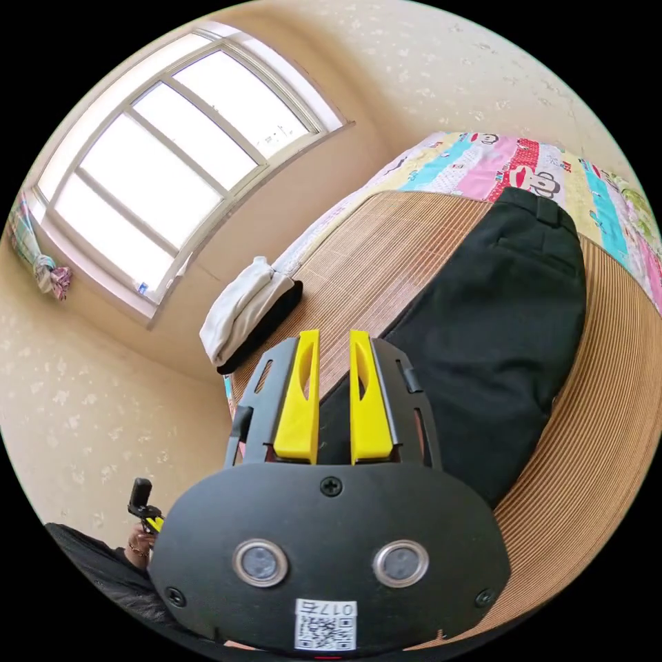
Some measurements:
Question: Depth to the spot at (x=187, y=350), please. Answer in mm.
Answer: 1181

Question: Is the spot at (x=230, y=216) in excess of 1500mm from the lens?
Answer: no

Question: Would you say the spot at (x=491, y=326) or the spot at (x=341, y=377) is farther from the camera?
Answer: spot at (x=341, y=377)

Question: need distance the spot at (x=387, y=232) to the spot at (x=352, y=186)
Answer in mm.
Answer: 1085

